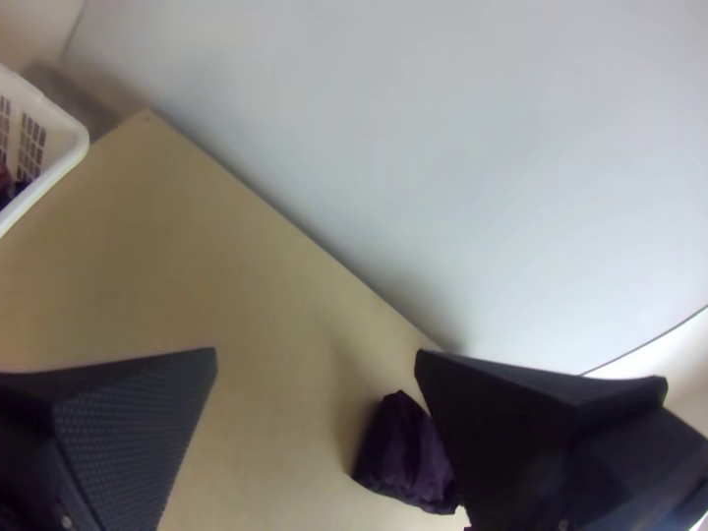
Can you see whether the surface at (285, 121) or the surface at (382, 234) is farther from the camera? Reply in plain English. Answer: Looks like the surface at (382, 234).
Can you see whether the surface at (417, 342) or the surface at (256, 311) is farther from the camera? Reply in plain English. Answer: Looks like the surface at (417, 342).
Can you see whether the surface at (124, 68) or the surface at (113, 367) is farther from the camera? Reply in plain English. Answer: Looks like the surface at (124, 68).
